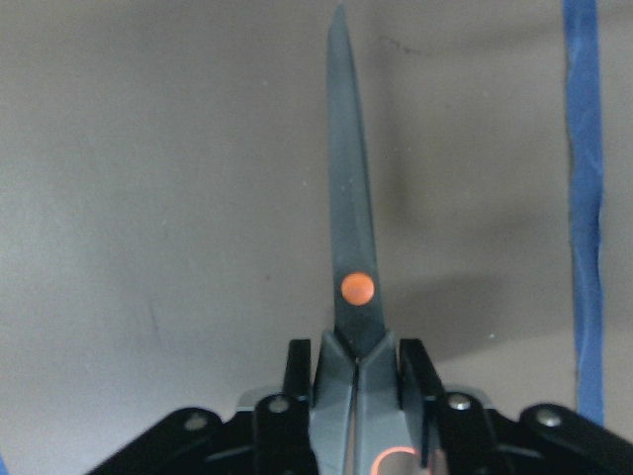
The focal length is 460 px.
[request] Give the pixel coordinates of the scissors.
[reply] <348, 229>
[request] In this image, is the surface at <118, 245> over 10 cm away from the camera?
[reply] yep
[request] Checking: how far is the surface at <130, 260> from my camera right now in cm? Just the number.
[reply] 16.3
